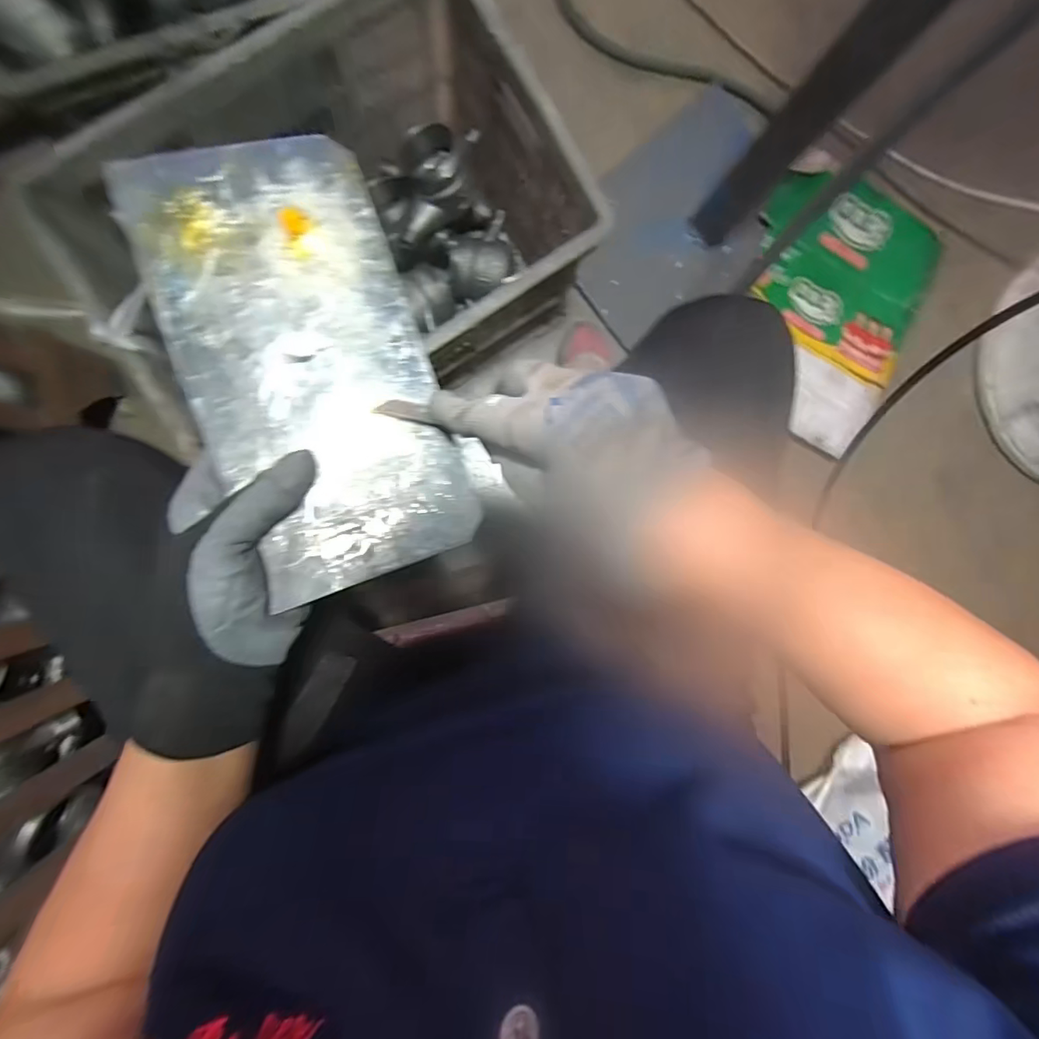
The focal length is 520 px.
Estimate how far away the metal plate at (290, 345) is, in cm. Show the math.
Endpoints: (224, 144), (383, 575)
Actual size ≈ 24.0 cm
Size in the image = √((383 − 224)² + (575 − 144)²) = 459 px
Distance from the camera = focal length × actual size ÷ size in the image = 520 × 24.0 ÷ 459 = 27.2 cm
